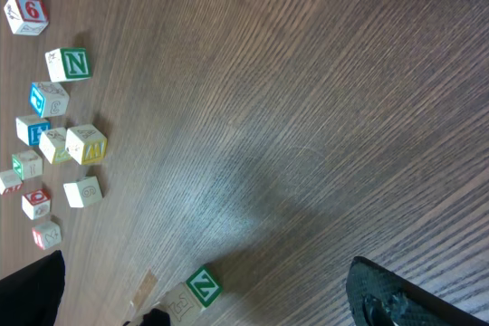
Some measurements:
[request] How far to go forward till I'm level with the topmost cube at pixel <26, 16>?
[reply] 11.0 inches
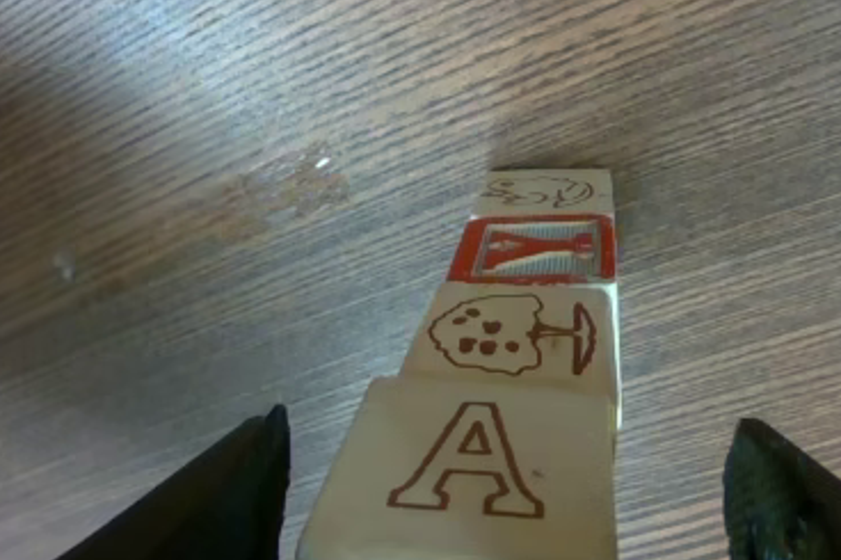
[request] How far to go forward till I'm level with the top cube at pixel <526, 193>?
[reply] 3.1 inches
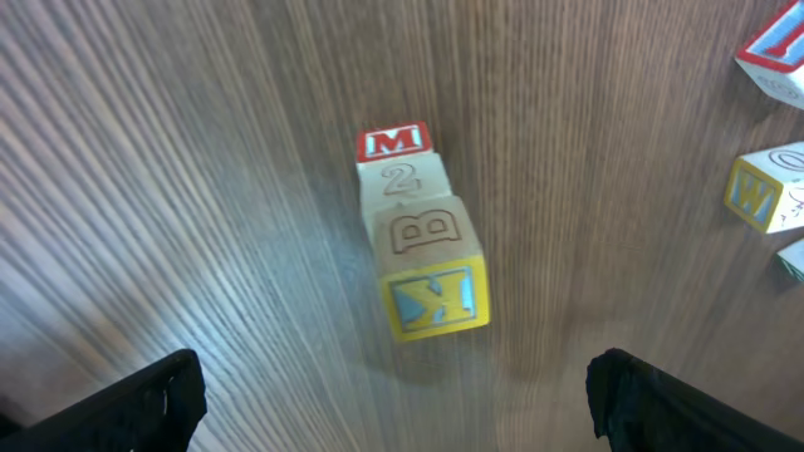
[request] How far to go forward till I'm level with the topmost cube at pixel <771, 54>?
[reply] 4.0 inches
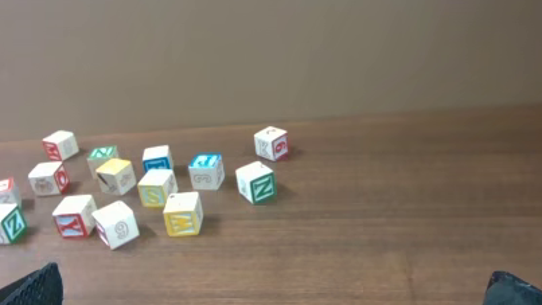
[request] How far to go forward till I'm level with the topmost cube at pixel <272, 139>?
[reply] 15.9 inches
